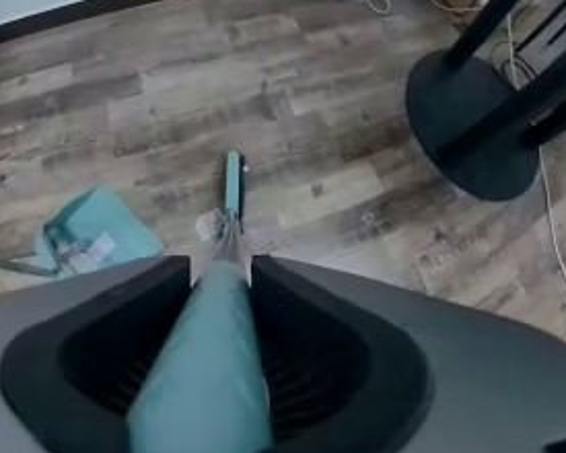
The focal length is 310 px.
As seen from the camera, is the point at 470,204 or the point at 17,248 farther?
the point at 470,204

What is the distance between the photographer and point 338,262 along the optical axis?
80.8 centimetres

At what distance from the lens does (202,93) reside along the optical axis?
2.550 feet

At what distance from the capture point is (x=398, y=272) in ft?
2.726

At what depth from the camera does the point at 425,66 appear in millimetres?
901

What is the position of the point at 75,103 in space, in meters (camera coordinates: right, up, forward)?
(-0.589, 0.310, 0.707)

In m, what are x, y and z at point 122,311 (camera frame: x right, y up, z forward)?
(-0.040, -0.024, 0.078)

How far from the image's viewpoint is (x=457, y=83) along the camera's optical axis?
0.917m

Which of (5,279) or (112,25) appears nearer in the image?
(5,279)

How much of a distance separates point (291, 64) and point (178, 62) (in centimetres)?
34.4

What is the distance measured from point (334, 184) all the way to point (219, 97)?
0.392 metres

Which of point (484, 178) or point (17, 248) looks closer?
point (17, 248)

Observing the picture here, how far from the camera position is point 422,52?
36.42 inches

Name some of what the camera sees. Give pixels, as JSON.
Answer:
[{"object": "teal plastic broom handle", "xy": [186, 427]}]

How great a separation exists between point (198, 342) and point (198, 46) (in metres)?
0.920

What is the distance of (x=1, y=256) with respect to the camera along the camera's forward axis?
65.9 centimetres

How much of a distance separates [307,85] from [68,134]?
70.3cm

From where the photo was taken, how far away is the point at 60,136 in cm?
69.6
